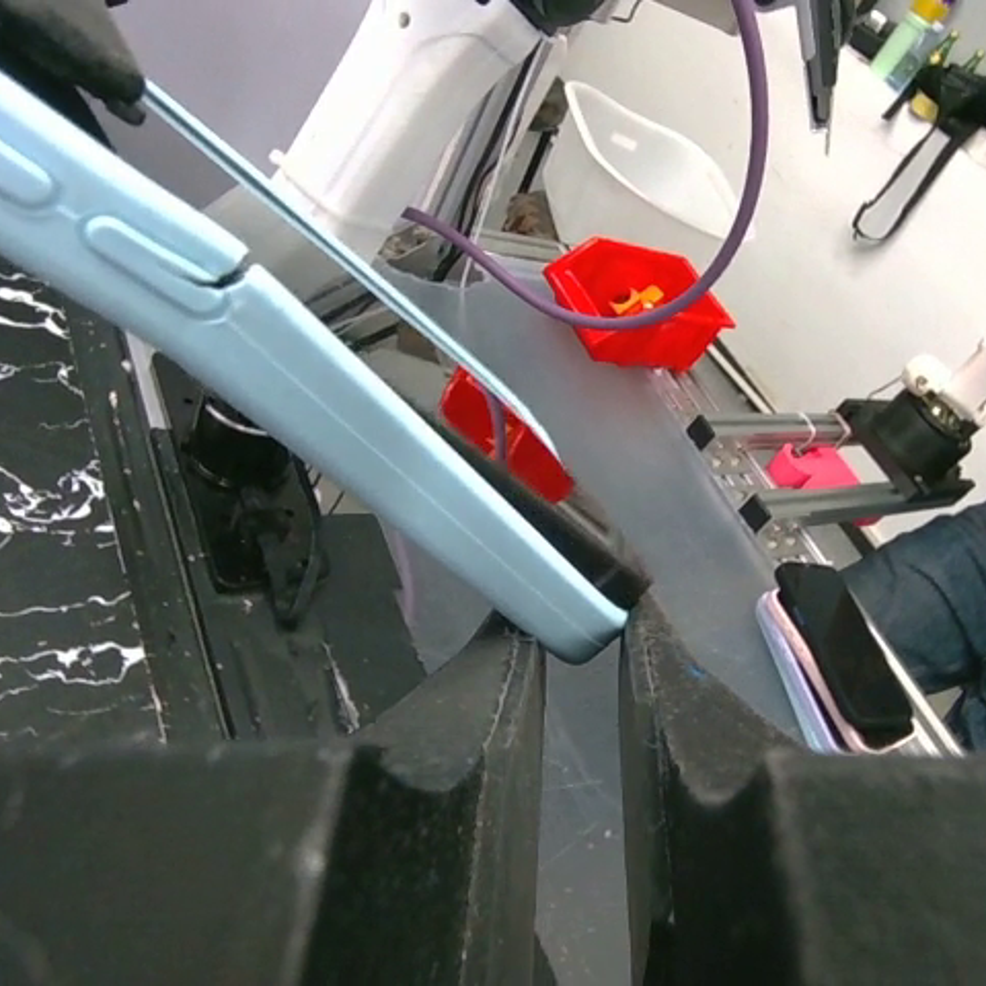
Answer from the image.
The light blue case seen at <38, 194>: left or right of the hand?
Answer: left
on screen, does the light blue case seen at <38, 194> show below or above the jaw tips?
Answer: above
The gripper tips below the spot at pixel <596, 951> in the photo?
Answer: no
